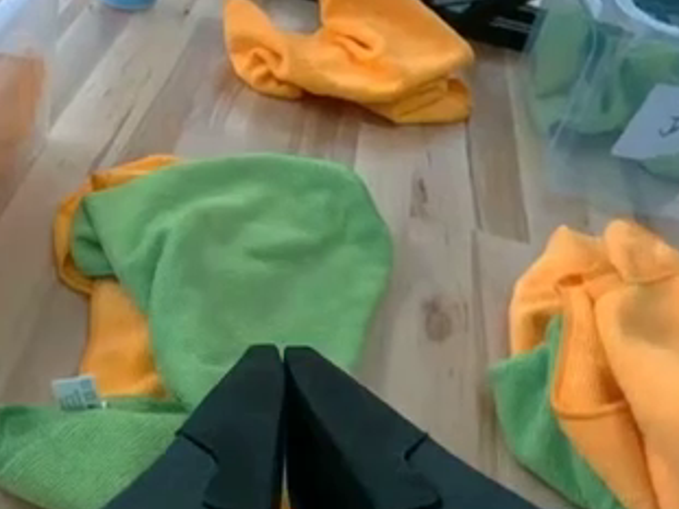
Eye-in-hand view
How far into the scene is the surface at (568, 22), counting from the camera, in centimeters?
62.0

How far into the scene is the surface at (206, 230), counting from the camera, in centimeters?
39.0

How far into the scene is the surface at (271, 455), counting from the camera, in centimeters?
7.0

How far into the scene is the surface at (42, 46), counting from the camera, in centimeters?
41.3

